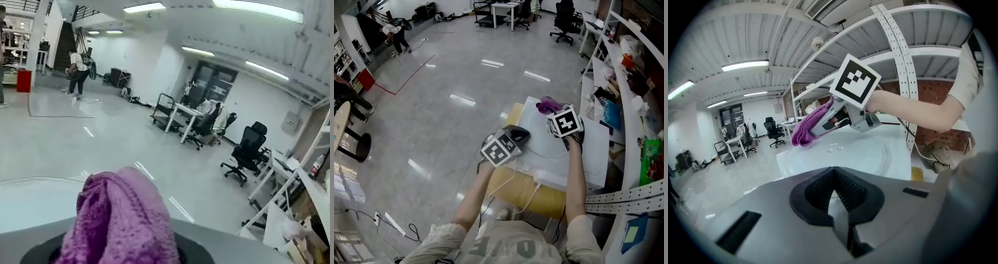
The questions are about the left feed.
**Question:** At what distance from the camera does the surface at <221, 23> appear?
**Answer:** Approximately 3059 mm.

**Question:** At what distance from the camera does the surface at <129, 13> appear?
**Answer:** Approximately 3734 mm.

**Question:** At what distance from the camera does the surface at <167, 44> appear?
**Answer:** Approximately 4853 mm.

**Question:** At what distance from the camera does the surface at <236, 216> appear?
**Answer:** Approximately 1935 mm.

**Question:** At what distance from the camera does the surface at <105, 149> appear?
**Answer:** Approximately 2043 mm.

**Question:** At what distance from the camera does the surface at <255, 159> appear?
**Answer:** Approximately 3214 mm.

